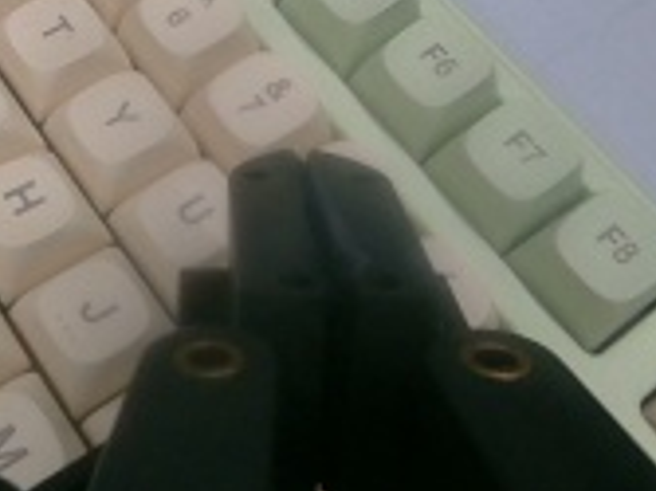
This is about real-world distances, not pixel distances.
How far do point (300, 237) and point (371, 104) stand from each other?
0.05 metres

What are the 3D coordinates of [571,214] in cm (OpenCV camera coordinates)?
(3.4, -0.5, 12.7)

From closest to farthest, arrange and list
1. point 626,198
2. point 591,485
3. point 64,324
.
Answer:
1. point 591,485
2. point 64,324
3. point 626,198

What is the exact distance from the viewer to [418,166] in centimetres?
13.4

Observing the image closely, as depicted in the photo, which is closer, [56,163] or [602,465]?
[602,465]

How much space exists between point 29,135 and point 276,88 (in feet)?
0.12

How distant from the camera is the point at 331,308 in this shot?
0.08 meters

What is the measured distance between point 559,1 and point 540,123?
8.7 cm

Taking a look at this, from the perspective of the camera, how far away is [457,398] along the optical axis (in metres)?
0.07

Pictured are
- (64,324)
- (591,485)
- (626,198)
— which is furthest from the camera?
(626,198)

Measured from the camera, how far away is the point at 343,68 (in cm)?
13.8

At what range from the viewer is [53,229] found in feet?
0.37

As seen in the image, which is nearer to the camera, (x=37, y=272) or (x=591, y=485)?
(x=591, y=485)

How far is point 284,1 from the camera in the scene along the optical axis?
5.62 inches

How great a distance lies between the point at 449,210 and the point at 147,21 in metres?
0.06

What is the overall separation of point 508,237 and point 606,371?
0.075 feet

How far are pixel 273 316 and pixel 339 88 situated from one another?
2.66 inches

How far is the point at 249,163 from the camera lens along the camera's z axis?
11.9cm

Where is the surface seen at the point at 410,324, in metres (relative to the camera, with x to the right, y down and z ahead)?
(0.007, 0.007, 0.078)

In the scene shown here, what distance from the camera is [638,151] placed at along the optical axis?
189 millimetres

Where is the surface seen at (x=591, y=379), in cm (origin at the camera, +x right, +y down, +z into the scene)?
(3.6, 1.8, 12.6)

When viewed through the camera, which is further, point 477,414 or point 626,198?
point 626,198

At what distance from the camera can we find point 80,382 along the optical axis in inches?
4.20
